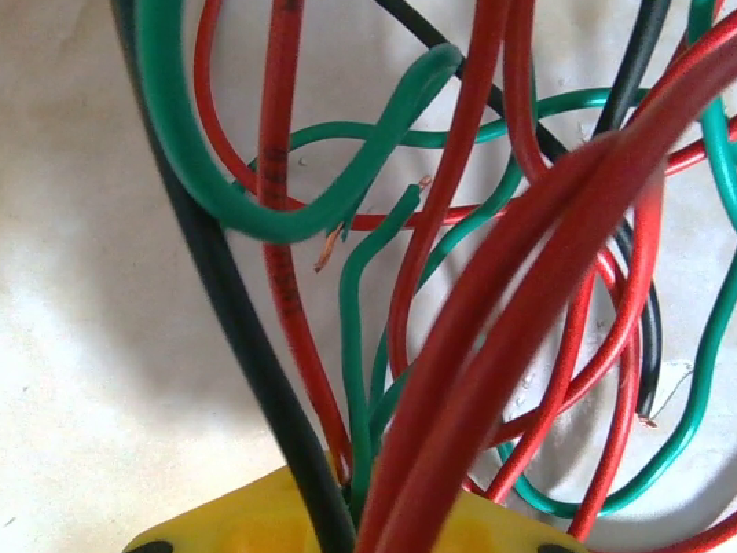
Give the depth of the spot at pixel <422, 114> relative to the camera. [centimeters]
11.8 cm
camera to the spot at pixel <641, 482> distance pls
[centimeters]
11.1 cm
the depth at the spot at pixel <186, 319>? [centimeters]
10.2 cm
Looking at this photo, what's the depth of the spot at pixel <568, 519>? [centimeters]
10.9 cm
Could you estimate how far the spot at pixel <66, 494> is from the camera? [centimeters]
9.3 cm
